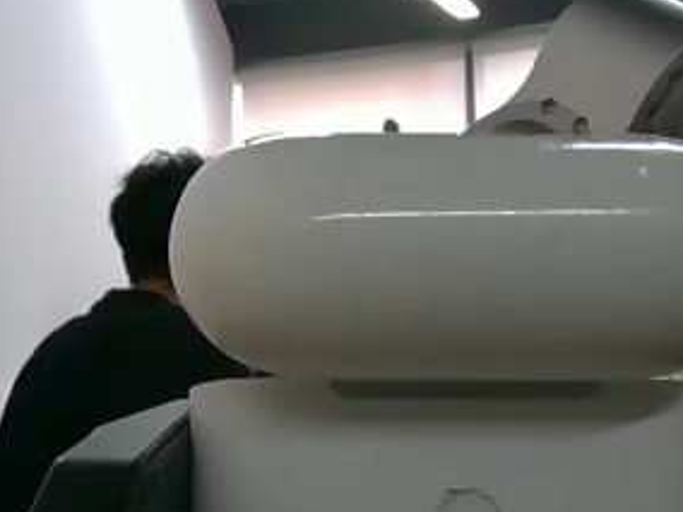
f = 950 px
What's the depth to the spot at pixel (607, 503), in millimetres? I'd estimate 82 millimetres.
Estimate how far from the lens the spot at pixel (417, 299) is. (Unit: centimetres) Close to 7.8 centimetres.
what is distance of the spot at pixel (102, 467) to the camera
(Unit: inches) The spot at pixel (102, 467) sits about 3.1 inches away.
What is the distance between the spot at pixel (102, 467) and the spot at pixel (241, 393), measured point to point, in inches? Around 0.6 inches.
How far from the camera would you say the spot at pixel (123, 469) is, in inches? Depth: 3.1 inches.
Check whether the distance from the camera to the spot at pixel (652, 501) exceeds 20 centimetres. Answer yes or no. No.
